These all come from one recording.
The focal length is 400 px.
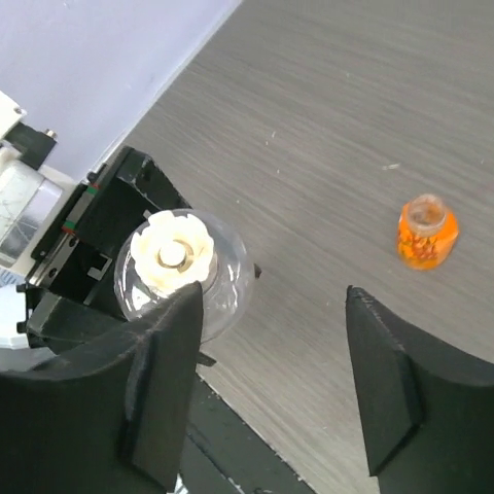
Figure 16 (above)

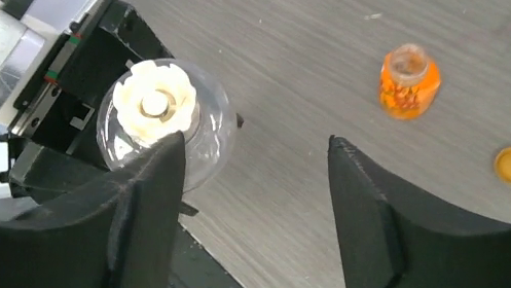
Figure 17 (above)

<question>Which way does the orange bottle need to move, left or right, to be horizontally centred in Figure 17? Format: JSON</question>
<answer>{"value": "left"}</answer>
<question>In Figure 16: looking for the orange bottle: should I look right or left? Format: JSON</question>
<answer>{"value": "right"}</answer>
